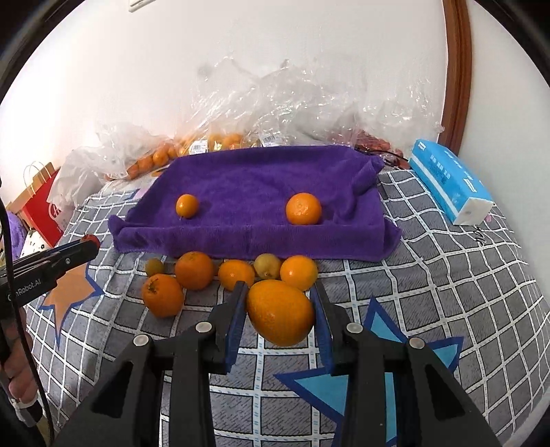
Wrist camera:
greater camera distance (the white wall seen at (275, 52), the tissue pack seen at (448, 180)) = The white wall
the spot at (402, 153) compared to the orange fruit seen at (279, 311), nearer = The orange fruit seen at (279, 311)
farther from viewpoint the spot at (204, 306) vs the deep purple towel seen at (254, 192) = The deep purple towel seen at (254, 192)
